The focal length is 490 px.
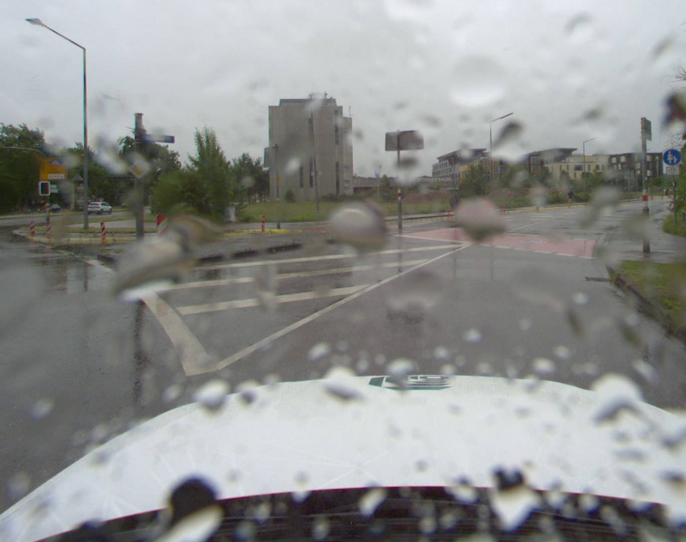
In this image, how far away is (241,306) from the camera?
732cm

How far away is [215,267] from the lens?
11853mm

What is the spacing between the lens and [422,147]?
19646mm

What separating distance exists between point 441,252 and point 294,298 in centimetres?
663

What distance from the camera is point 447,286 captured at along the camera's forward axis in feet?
27.5

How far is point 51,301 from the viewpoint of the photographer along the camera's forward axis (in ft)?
120

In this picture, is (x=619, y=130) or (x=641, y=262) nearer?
(x=619, y=130)

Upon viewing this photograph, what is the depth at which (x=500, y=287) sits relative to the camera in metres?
8.22

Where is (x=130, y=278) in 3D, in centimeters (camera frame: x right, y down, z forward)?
(-450, 7, 1134)

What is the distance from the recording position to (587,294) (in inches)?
291

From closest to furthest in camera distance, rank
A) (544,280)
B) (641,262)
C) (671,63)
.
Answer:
(671,63), (544,280), (641,262)

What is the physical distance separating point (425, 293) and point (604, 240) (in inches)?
408

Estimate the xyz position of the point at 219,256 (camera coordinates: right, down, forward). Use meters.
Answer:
(-2.83, -0.39, 12.01)

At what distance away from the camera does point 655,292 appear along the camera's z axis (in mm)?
6561

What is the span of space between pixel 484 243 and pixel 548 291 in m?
7.51

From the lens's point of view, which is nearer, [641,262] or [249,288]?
[249,288]

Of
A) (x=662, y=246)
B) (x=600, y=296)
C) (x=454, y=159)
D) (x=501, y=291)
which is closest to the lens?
(x=600, y=296)

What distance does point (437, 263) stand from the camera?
11086 mm

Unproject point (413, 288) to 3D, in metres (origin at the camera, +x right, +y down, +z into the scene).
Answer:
(1.22, 0.28, 8.18)

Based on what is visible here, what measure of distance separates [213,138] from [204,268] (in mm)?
23841

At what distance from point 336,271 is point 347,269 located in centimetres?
37

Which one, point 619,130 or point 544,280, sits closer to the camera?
point 619,130

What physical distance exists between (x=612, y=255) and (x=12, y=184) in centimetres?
9272
